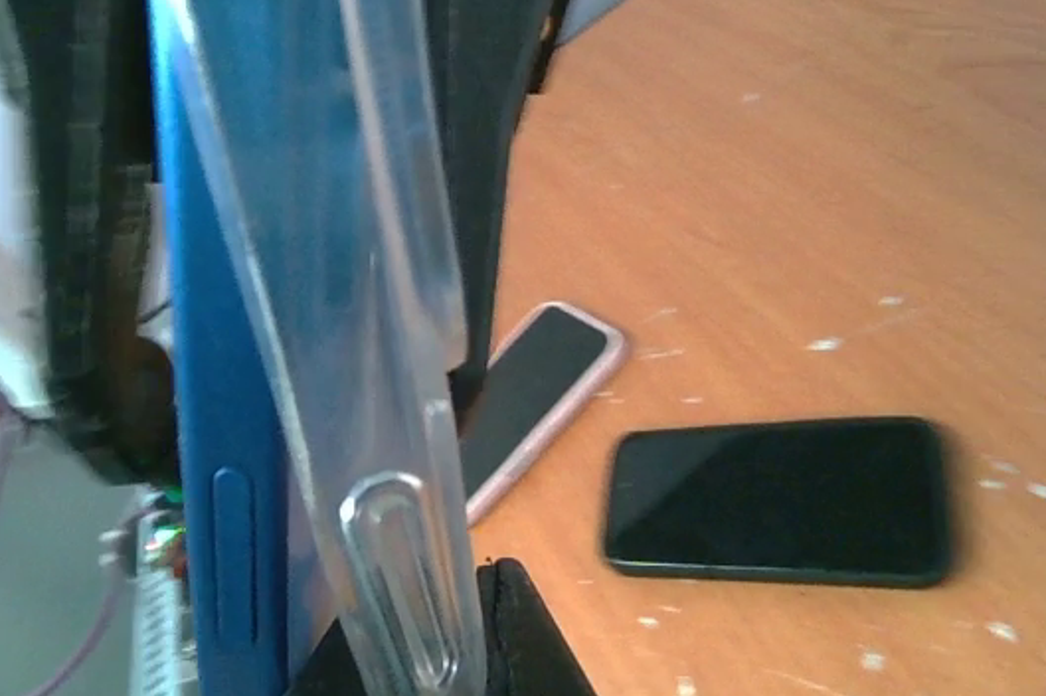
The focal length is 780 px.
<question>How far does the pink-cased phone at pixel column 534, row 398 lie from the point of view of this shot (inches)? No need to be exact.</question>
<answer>~18 inches</answer>
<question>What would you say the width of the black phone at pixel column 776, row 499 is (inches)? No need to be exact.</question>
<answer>~3 inches</answer>
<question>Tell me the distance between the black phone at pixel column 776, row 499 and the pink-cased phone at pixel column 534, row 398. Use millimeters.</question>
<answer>~150 millimeters</answer>
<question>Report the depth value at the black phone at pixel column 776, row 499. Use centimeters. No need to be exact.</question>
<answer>~35 centimeters</answer>
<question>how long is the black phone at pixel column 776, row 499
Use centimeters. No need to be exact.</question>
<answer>~15 centimeters</answer>
